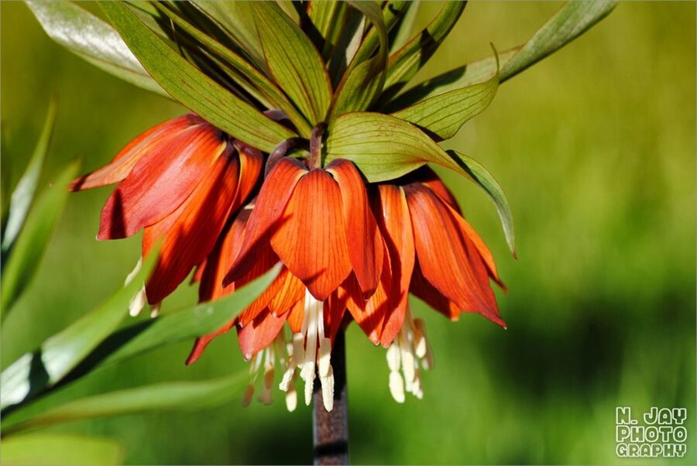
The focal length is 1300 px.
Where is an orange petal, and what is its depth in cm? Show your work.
Pixel: (395, 254)
Edges: (390, 342), (393, 186)
Size in the image = sqrt((393 - 390)^2 + (342 - 186)^2) = 156 px
Physical size: about 5.6 cm
Depth = focal length * physical size / size in the image = 1300 * 5.6 / 156 = 46.7 cm
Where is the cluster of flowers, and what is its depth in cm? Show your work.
Pixel: (310, 244)
Edges: (80, 179), (502, 321)
Size in the image = sqrt((502 - 80)^2 + (321 - 179)^2) = 445 px
Physical size: about 15.8 cm
Depth = focal length * physical size / size in the image = 1300 * 15.8 / 445 = 46.2 cm
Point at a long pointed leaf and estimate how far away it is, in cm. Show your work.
Pixel: (404, 155)
Edges: (333, 125), (506, 202)
Size in the image = sqrt((506 - 333)^2 + (202 - 125)^2) = 189 px
Physical size: about 6.6 cm
Depth = focal length * physical size / size in the image = 1300 * 6.6 / 189 = 45.4 cm
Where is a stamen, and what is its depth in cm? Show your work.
Pixel: (409, 358)
Edges: (403, 402), (410, 309)
Size in the image = sqrt((410 - 403)^2 + (402 - 309)^2) = 93 px
Physical size: about 3.6 cm
Depth = focal length * physical size / size in the image = 1300 * 3.6 / 93 = 50.3 cm
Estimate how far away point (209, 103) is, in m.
0.449
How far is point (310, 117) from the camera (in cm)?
47.5
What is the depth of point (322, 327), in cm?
46.3
